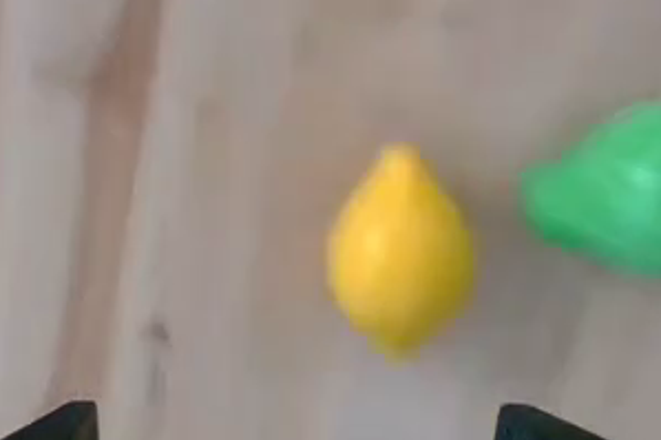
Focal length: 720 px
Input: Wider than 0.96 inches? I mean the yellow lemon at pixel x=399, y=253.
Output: Yes
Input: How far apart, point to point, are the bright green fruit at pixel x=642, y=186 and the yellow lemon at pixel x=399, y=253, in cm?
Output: 6.4
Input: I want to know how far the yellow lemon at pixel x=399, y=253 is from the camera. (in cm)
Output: 20.7
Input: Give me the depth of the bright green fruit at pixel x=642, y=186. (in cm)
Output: 18.2
